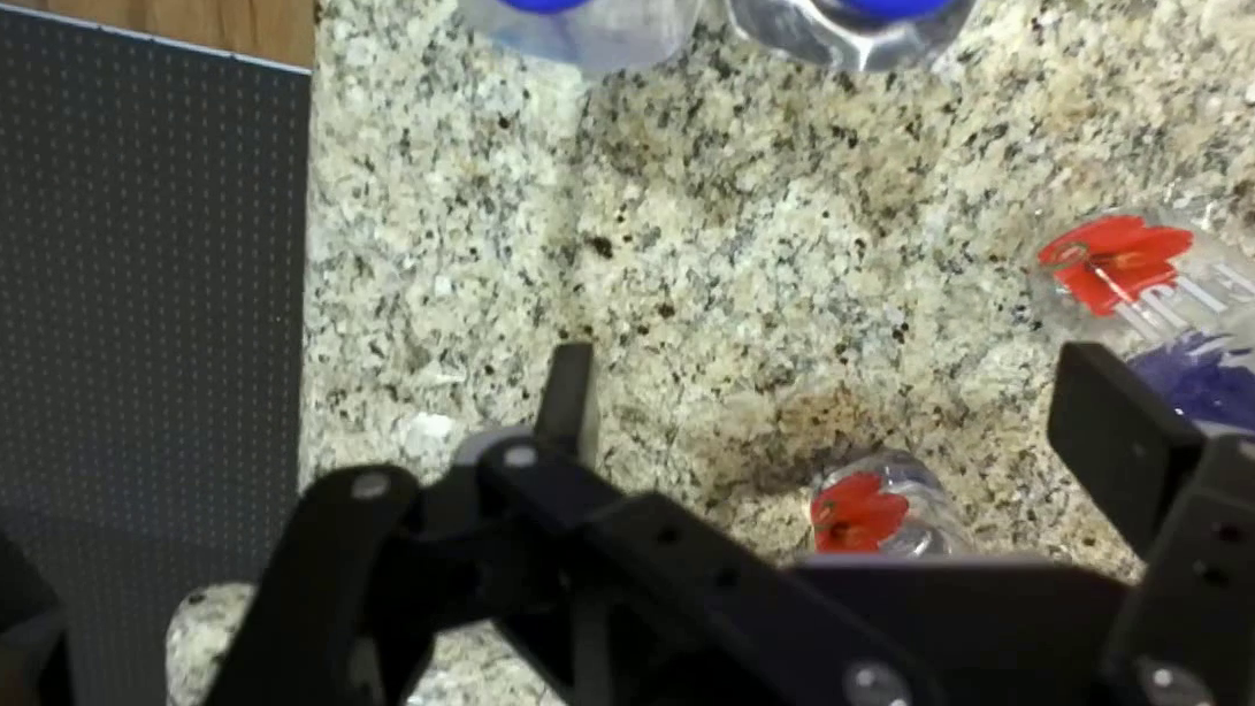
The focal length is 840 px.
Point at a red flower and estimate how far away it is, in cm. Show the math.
Pixel: (1109, 255)
Edges: (1065, 287), (1168, 227)
Size in the image = √((1168 - 1065)² + (287 - 227)²) = 119 px
Actual size ≈ 4.4 cm
Depth = focal length × actual size / size in the image = 840 × 4.4 / 119 = 31.1 cm
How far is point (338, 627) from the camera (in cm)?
8.3
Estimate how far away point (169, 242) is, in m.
1.33
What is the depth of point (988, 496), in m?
0.42
